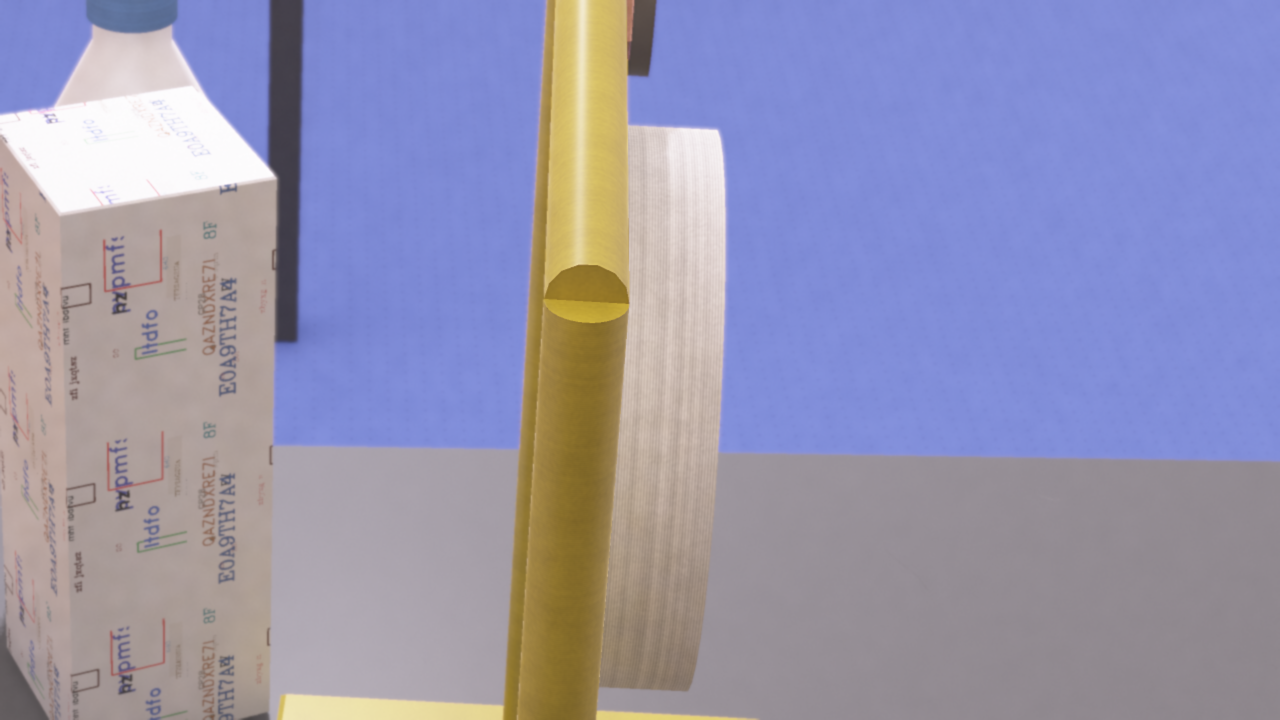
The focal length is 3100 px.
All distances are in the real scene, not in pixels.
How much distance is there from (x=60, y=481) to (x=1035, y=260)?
2507 millimetres

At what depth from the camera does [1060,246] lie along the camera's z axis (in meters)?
3.413

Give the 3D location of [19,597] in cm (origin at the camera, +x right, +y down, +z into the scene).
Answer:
(-20.5, 7.8, 102.4)

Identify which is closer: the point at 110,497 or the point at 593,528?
the point at 593,528

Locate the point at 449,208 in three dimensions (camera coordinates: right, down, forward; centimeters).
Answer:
(-20.8, -16.5, 338.8)

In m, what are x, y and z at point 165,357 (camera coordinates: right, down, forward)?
(-0.144, -0.001, 0.942)

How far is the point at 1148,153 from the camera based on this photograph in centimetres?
363.2

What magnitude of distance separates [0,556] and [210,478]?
0.159m

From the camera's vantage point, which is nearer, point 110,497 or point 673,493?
point 673,493

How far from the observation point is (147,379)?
94.3 cm

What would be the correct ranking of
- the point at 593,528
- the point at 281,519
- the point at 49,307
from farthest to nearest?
the point at 281,519
the point at 49,307
the point at 593,528

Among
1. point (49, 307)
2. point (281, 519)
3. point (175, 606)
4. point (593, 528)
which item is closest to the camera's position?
point (593, 528)

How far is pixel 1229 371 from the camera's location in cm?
320.0

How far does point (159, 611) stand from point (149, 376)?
0.288 ft

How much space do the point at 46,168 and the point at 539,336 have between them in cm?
15.5

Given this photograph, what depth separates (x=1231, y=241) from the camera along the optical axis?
345.3 cm

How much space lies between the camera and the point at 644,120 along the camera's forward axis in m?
3.612

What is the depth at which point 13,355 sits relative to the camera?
0.974 metres

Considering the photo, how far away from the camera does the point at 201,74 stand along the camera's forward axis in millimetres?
3633

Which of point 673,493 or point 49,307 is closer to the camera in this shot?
point 673,493

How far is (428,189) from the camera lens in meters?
3.423

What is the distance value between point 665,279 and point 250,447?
0.470 metres

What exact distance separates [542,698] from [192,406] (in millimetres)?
464
